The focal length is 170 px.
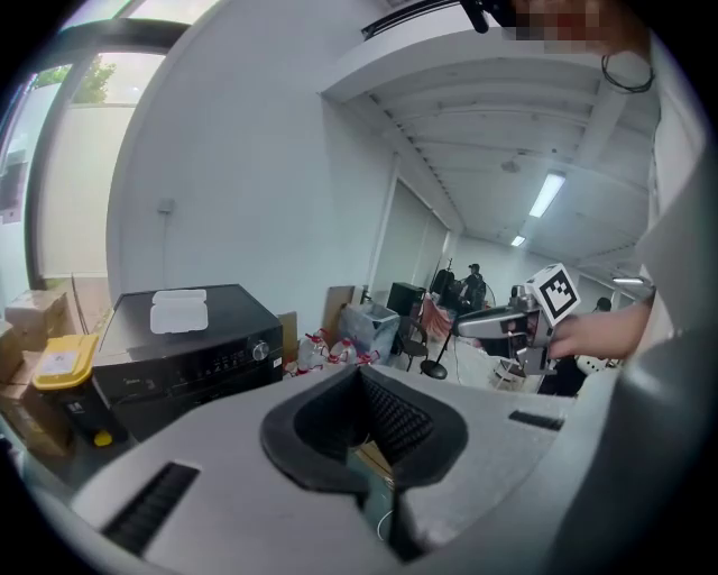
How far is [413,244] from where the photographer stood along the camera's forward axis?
3.337m

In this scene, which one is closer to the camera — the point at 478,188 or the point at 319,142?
the point at 319,142

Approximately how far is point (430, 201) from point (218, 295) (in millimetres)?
3851

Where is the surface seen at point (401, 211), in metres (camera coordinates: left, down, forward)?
(-0.701, -1.199, 2.657)

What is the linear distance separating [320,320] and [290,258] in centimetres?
79.6

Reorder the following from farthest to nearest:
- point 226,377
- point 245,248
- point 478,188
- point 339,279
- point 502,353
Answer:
point 478,188 → point 339,279 → point 245,248 → point 226,377 → point 502,353

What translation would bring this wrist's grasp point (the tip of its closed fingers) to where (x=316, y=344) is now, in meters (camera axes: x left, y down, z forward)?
(0.356, 0.450, 1.226)

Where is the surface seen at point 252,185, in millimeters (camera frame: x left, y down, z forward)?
(733, -676, 965)

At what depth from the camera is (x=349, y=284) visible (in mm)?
2025

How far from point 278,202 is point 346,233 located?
2.509ft

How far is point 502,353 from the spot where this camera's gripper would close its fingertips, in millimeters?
267

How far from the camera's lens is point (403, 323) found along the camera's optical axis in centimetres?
236.0

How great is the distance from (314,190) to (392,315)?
1.604 m

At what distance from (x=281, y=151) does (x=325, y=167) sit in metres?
0.428

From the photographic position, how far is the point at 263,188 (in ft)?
3.351

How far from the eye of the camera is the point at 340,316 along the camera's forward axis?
79.45 inches

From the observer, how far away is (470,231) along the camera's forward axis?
5.186 metres

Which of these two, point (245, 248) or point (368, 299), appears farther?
point (368, 299)

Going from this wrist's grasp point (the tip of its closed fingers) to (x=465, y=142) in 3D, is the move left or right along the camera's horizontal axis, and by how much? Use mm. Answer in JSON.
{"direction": "right", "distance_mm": 1270}

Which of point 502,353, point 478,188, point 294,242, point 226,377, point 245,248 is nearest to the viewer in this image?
point 502,353

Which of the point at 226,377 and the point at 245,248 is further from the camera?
the point at 245,248

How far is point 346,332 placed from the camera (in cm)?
193.9

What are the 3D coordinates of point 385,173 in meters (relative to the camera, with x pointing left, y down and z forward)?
(-0.329, -1.376, 1.888)

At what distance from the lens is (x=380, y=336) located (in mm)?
1771

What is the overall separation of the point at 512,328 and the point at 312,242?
150.9 centimetres

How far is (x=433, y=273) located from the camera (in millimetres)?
4977

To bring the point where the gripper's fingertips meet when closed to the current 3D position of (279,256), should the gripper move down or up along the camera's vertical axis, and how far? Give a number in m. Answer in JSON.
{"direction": "up", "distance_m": 0.272}
